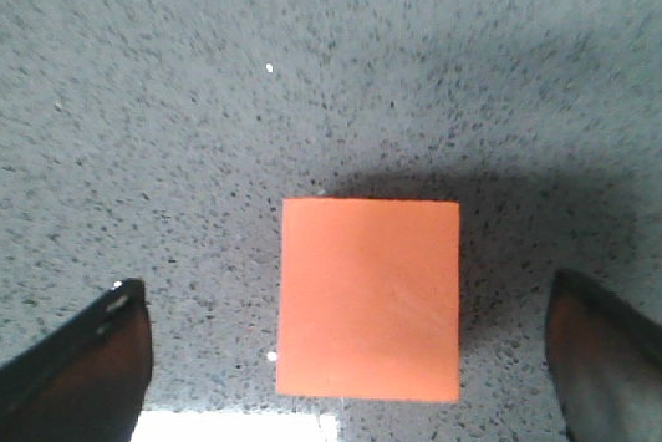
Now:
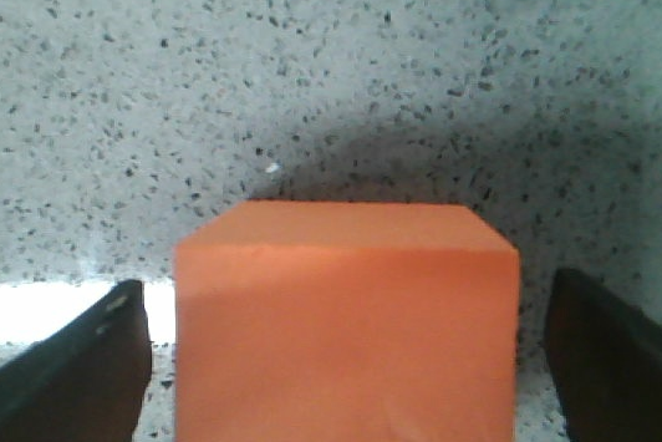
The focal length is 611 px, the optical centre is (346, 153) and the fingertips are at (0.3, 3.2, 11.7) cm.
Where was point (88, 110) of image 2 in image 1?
[211, 156]
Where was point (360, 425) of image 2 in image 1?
[378, 291]
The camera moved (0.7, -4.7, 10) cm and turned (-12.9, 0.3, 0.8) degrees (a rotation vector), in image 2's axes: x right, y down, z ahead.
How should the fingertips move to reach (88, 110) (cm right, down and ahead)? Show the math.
In image 1: (211, 156)
Lens distortion: small
With the camera's turn undone = (211, 156) rotated by (12.9, -0.3, -0.8) degrees = (203, 18)
Shift in x = 203 - 88 = 115 px
Pixels from centre = 203 - 346 = -143 px
Depth = (focal length * move right - pixels from centre * move ahead) / shift = (611 * 0.7 - (-143) * 10) / 115 = (427.7 - (-1430)) / 115 = 1857.7 / 115 = 16.2 cm
Right of the camera = (x - centre x) * depth / focal length = (88 - 346) * 16.2 / 611 = -6.8 cm
Down from the camera = (y - centre y) * depth / focal length = (110 - 153) * 16.2 / 611 = -1.1 cm
Offset = (right, down, depth) - fingertips = (-6.8, -1.1, 16.2) - (0.3, 3.2, 11.7) = (-7.1, -4.3, 4.5) cm
Between the fingers? no
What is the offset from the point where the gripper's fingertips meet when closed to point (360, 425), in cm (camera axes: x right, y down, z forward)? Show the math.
In image 1: (378, 291)
Lens distortion: small
With the camera's turn undone = (378, 291) rotated by (12.9, -0.3, -0.8) degrees = (375, 151)
Shift in y = 151 - 425 = -274 px
Pixels from centre = 151 - 153 = -2 px
Depth = (focal length * move down - pixels from centre * move ahead) / shift = (611 * (-4.7) - (-2) * 10) / (-274) = (-2871.7 - (-20)) / (-274) = -2851.7 / (-274) = 10.4 cm
Right of the camera = (x - centre x) * depth / focal length = (360 - 346) * 10.4 / 611 = 0.2 cm
Down from the camera = (y - centre y) * depth / focal length = (425 - 153) * 10.4 / 611 = 4.6 cm
Offset = (right, down, depth) - fingertips = (0.2, 4.6, 10.4) - (0.3, 3.2, 11.7) = (-0.1, 1.4, -1.3) cm
Between the fingers? yes
